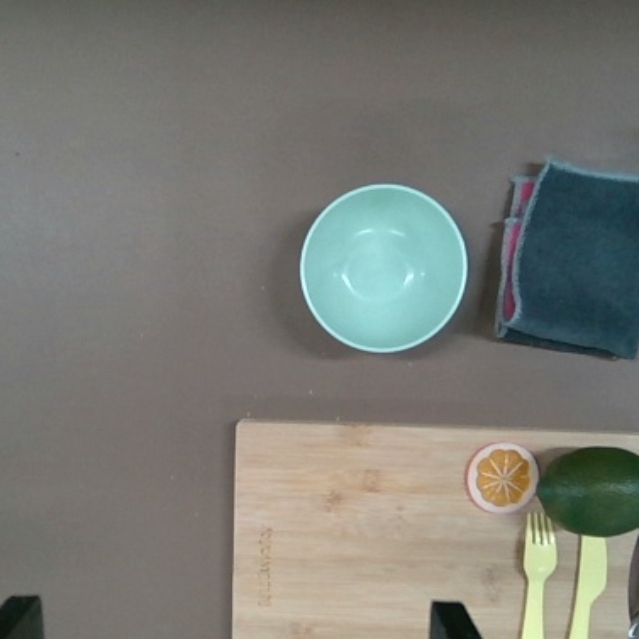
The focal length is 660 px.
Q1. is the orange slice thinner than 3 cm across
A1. nope

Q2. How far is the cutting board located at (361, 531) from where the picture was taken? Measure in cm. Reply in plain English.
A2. Roughly 53.4 cm from the viewpoint.

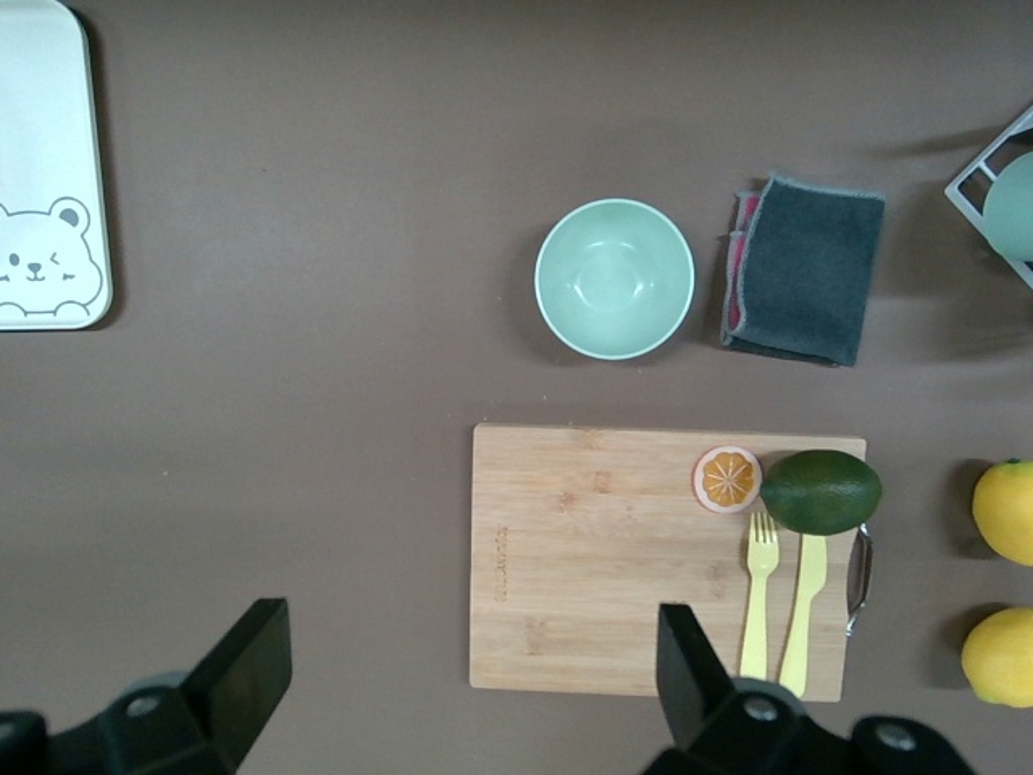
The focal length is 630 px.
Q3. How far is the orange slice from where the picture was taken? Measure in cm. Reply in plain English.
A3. Roughly 52.0 cm from the viewpoint.

